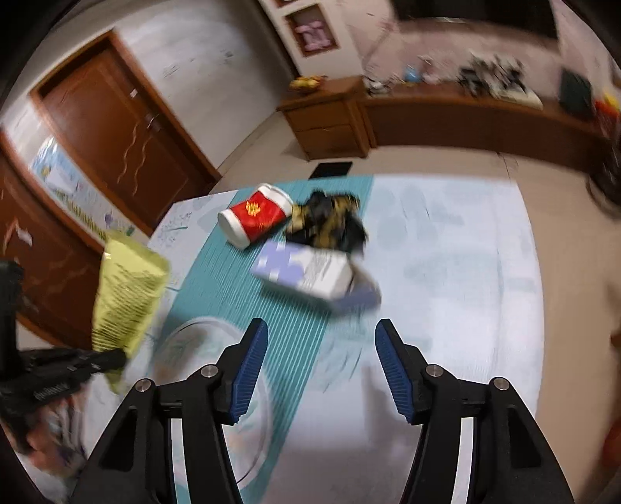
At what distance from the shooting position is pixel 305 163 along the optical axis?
5.942 feet

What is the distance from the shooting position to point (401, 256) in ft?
0.709

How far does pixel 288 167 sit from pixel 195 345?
1812 mm

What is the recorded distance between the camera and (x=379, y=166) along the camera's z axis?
4.598 feet

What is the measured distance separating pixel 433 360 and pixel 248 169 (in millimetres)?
2260

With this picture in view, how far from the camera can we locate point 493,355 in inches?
5.26

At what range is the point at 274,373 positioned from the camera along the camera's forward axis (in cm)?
19.4

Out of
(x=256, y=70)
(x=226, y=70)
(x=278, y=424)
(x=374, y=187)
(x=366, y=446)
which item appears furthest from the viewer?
(x=256, y=70)

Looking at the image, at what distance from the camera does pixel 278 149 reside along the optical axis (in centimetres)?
213.5

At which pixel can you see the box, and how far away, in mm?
(306, 272), 202 mm

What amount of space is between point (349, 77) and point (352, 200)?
1.760m

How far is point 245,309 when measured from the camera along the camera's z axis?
0.248m

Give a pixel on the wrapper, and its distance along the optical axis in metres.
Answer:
(330, 223), 0.208 metres

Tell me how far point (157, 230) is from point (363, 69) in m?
1.875

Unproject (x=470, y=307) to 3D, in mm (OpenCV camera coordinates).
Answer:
(133, 45, 164)

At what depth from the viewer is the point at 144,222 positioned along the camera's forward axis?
5.741ft

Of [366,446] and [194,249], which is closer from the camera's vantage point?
[366,446]

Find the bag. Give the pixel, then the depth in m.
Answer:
(125, 295), 0.177 m

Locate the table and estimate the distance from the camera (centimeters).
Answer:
(466, 291), 17.3 centimeters

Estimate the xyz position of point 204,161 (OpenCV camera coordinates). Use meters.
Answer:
(-1.081, -0.925, 2.154)

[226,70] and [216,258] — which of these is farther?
[226,70]

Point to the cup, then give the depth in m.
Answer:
[256, 215], 0.283 m
